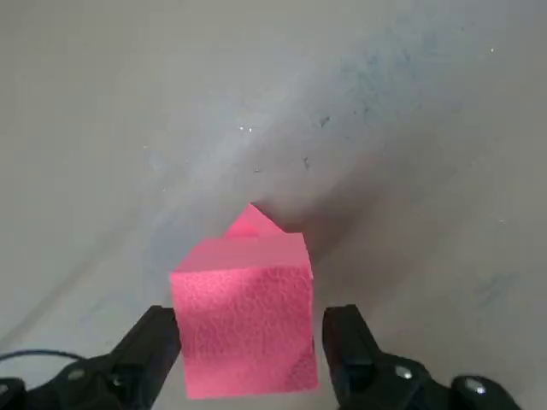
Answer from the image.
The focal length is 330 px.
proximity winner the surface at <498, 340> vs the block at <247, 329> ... the block at <247, 329>
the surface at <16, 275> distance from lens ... 26.6 cm
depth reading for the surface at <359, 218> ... 25.4 cm
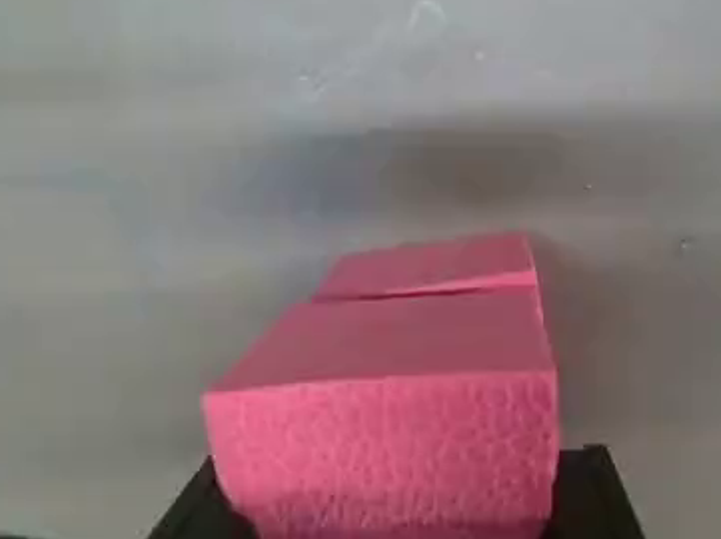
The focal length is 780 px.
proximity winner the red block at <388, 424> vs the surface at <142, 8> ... the red block at <388, 424>
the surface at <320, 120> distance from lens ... 25.1 cm
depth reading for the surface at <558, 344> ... 25.7 cm
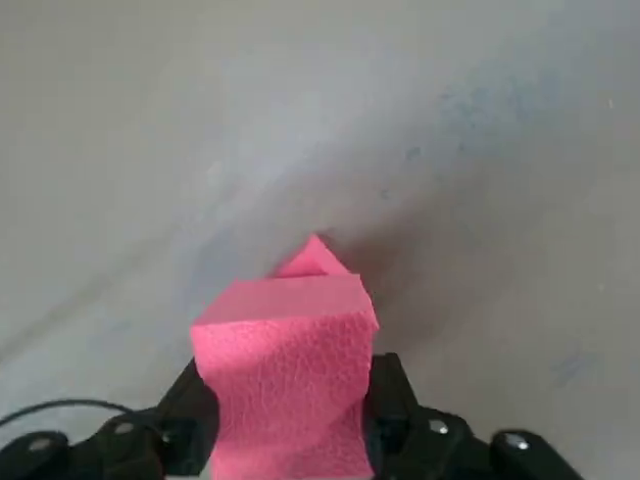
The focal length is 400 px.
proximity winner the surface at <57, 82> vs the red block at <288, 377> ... the red block at <288, 377>
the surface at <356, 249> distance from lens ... 26.4 cm
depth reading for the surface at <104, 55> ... 24.8 cm
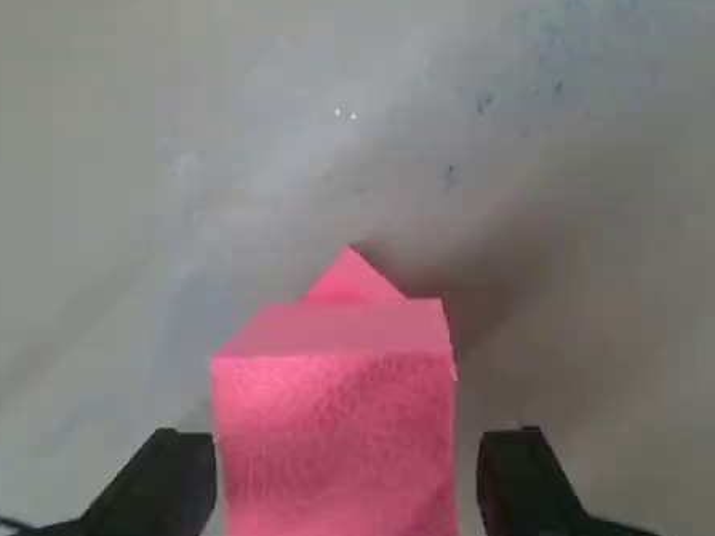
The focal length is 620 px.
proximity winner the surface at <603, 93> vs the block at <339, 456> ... the block at <339, 456>
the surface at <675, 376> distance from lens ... 26.7 cm
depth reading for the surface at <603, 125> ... 25.2 cm
